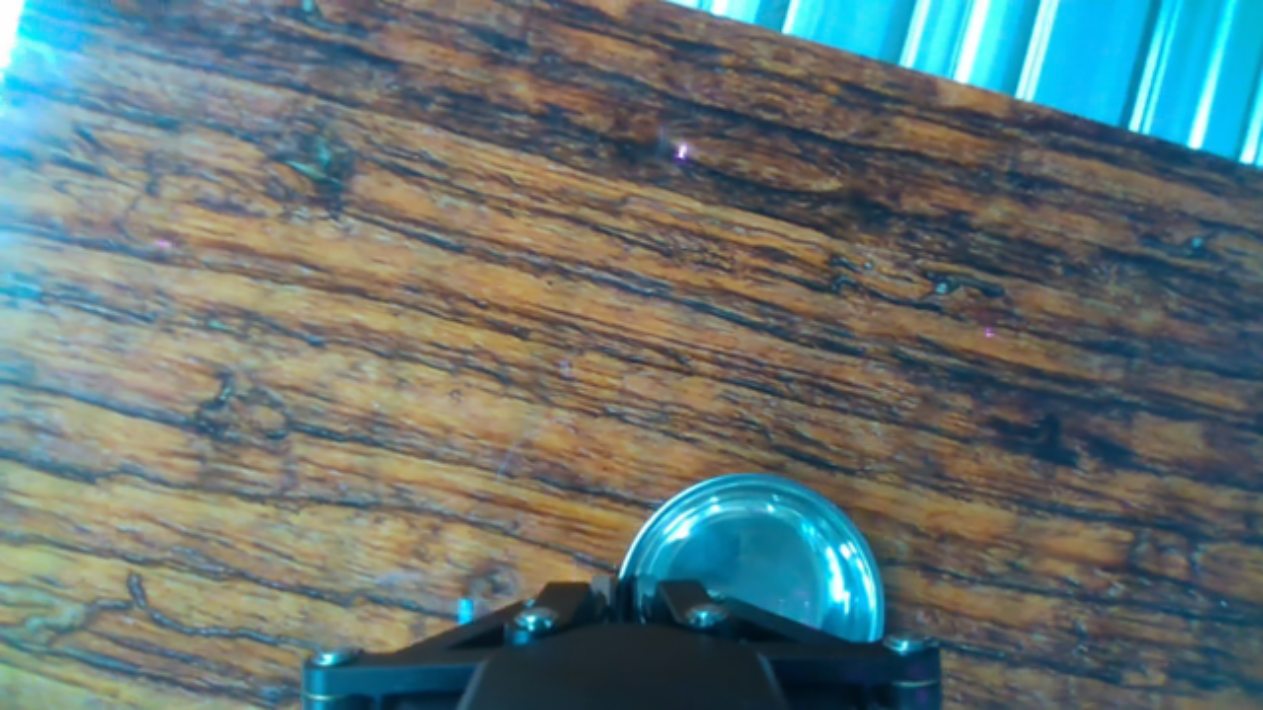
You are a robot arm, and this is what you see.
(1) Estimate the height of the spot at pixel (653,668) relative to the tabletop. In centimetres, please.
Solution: 16.6
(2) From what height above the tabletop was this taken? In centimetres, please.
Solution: 27.2
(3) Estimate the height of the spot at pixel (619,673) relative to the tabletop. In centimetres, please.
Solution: 16.7
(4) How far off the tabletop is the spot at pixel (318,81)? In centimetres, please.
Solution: 0.0
